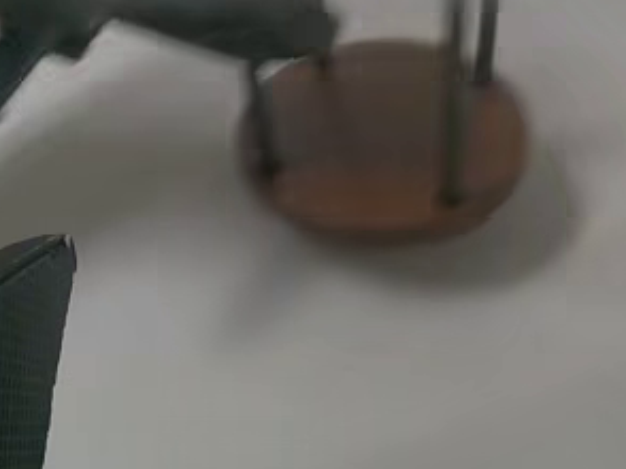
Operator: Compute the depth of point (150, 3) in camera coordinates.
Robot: The depth is 24.9 centimetres.
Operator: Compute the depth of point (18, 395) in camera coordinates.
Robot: The depth is 8.2 centimetres.
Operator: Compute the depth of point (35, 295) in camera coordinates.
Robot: The depth is 8.7 centimetres.
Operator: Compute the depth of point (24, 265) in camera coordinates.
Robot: The depth is 8.5 centimetres.
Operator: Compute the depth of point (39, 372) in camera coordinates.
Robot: The depth is 8.8 centimetres.
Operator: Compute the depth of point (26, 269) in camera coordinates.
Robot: The depth is 8.4 centimetres.
